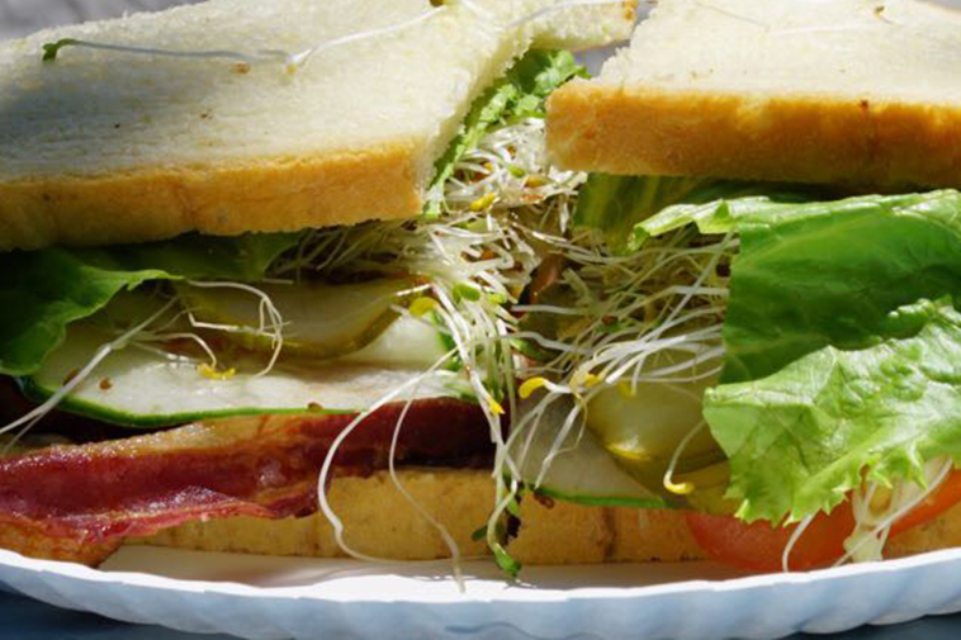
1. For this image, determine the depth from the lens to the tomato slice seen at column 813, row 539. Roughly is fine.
62 centimeters
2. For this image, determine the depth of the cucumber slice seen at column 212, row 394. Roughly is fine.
65 centimeters
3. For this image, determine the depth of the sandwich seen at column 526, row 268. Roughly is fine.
69 centimeters
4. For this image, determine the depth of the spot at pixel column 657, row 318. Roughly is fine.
66 centimeters
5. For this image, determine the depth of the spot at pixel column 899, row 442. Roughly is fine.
62 centimeters
